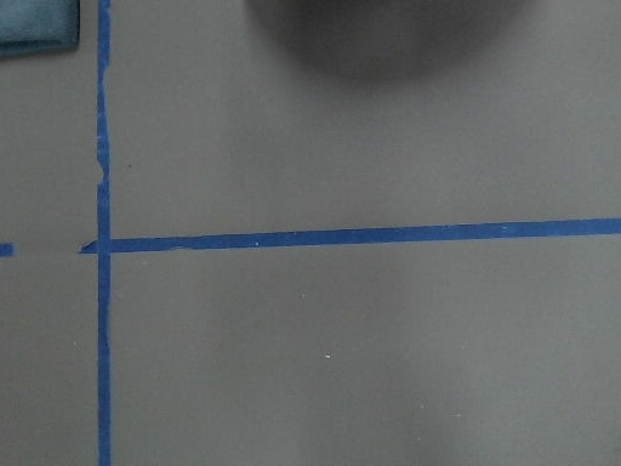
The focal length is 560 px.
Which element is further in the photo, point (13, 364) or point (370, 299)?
point (13, 364)

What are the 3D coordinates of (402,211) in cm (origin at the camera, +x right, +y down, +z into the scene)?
(6.1, -1.4, 37.1)

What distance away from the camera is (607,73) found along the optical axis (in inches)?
13.87

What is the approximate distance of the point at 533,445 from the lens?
1.154 feet

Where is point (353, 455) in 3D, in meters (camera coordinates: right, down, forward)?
(0.028, 0.146, 0.371)

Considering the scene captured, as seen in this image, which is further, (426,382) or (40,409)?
(40,409)

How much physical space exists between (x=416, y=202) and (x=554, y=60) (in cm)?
12.8

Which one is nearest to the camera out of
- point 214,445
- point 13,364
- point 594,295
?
point 594,295

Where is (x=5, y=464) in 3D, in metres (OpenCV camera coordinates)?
(-0.221, 0.167, 0.414)

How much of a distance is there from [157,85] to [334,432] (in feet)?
0.89

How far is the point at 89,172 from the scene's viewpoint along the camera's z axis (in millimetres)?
412

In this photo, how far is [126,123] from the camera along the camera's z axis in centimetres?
40.9

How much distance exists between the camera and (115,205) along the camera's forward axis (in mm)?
407

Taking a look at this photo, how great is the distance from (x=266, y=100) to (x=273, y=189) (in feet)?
0.21

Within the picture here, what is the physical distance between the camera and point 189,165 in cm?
39.9

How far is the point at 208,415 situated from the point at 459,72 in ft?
0.94

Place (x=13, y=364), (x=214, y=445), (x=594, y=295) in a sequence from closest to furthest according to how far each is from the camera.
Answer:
(x=594, y=295)
(x=214, y=445)
(x=13, y=364)

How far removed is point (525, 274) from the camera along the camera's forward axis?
356 millimetres

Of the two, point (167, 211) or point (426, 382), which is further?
point (167, 211)

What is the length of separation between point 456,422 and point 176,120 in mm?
280

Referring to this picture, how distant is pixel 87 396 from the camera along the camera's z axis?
1.330ft

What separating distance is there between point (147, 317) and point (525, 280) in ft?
0.85

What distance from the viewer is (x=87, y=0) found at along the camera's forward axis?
1.371 ft
